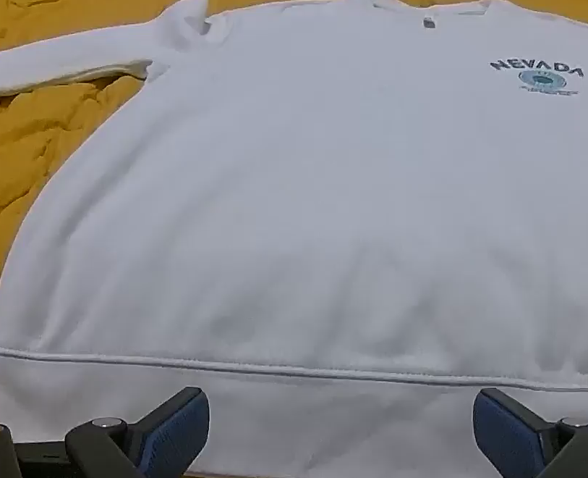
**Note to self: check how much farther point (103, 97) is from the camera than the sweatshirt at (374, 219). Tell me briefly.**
Along the optical axis, point (103, 97) is offset behind the sweatshirt at (374, 219) by 171mm.

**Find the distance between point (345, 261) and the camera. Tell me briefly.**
The estimated depth of point (345, 261) from the camera is 244mm.

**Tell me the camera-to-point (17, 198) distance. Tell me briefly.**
The z-distance from the camera to point (17, 198) is 308mm.

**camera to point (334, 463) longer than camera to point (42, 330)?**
no

